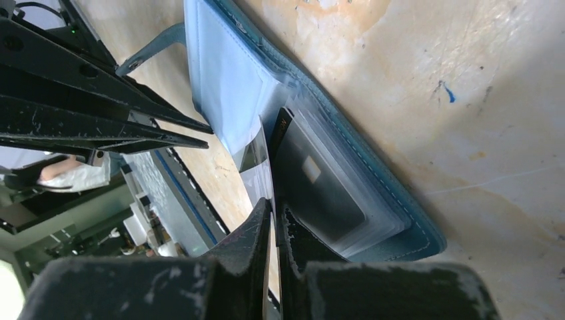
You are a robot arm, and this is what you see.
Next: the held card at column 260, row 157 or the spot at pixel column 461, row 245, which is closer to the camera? Looks like the spot at pixel column 461, row 245.
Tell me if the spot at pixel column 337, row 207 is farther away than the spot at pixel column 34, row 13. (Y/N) N
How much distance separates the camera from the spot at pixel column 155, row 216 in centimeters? Estimated at 90.5 cm.
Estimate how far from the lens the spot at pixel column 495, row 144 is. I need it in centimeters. It's 7.2 cm away.
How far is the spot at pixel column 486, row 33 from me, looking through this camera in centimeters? The camera is 6.3 cm from the spot at pixel column 486, row 33.
